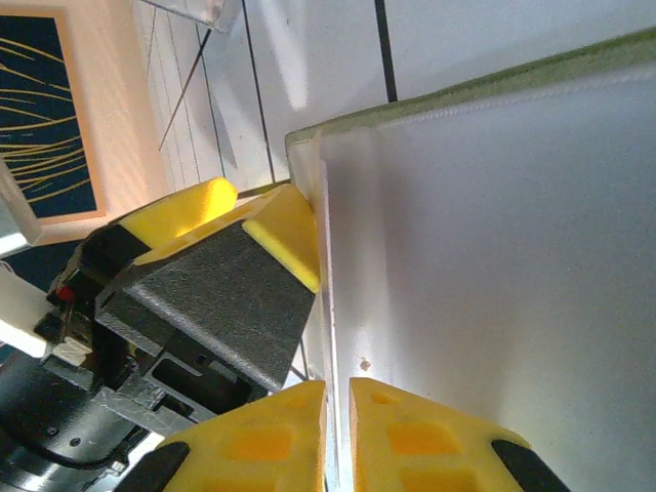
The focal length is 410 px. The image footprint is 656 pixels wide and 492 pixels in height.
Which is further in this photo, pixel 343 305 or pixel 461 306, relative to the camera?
pixel 343 305

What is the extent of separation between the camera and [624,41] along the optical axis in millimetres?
55

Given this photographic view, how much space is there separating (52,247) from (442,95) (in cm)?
73.6

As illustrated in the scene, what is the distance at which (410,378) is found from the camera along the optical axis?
4.71 inches

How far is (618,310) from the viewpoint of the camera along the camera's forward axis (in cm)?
6.3

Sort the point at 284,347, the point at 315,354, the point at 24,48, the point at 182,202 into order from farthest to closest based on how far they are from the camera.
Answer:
the point at 24,48 > the point at 182,202 > the point at 315,354 > the point at 284,347

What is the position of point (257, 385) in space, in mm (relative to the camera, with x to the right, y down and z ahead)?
(-23, 44, 132)

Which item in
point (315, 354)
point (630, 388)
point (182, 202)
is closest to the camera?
point (630, 388)

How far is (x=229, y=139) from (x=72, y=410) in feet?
0.550

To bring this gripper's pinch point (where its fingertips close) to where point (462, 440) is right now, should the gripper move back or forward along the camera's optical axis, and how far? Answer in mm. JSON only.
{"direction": "back", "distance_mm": 30}

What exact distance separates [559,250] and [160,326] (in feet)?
0.333

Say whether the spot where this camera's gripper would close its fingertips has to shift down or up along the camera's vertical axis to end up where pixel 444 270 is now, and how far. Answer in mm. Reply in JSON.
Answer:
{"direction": "up", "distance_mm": 30}

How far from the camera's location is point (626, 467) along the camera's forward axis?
0.221 ft

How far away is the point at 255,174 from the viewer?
8.52 inches

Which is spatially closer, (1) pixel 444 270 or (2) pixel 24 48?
(1) pixel 444 270

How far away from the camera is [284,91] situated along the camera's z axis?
0.161 metres

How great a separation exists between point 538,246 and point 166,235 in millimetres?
196

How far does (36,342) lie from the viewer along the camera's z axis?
0.141 m

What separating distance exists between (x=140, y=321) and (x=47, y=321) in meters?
0.063

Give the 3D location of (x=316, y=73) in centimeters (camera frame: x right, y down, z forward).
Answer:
(-0.4, -5.9, 13.5)

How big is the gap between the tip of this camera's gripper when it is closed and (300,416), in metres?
0.024

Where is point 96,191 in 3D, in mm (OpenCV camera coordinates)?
(-387, -99, 674)

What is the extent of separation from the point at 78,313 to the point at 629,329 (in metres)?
0.167

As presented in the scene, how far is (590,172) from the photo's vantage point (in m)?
0.063

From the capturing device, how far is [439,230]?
0.096 m

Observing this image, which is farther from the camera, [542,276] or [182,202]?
[182,202]

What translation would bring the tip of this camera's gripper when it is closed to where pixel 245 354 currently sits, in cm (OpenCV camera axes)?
(-2.7, -0.3, 3.1)
